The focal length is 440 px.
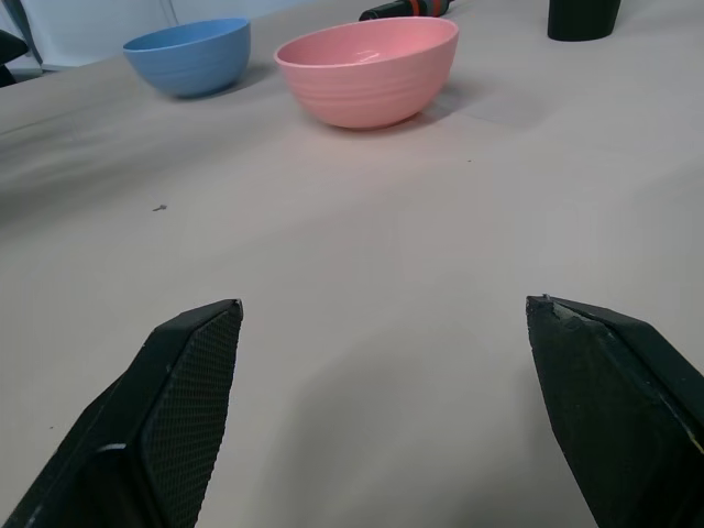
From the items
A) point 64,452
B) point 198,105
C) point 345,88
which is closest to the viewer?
point 64,452

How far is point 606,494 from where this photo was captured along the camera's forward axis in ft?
0.23

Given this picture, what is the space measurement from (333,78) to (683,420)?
262 mm

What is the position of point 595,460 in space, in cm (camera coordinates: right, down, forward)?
(4.2, 3.3, 7.2)

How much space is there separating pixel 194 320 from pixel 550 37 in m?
0.50

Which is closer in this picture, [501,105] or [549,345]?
[549,345]

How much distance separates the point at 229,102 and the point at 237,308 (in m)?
0.39

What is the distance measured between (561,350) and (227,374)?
6.7 centimetres

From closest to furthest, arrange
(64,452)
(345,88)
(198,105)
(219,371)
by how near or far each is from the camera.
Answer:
1. (64,452)
2. (219,371)
3. (345,88)
4. (198,105)

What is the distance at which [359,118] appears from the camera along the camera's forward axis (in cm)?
29.5

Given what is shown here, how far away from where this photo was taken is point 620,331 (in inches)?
2.83

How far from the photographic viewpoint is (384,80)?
27.2cm

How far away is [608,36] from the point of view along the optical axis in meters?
0.42

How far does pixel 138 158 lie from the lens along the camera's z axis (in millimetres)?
352

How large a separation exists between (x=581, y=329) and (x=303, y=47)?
0.34 metres

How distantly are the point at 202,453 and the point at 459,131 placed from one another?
0.930 ft

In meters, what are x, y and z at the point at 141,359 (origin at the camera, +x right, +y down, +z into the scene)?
(-0.033, 0.015, 0.070)

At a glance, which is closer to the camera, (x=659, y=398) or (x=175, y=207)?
(x=659, y=398)

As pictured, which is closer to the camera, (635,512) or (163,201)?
(635,512)

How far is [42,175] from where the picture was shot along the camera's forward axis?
35.1 centimetres

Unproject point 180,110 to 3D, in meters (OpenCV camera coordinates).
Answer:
(-0.166, -0.154, 0.434)

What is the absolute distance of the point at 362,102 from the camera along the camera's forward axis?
283 mm

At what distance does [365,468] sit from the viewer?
0.11m
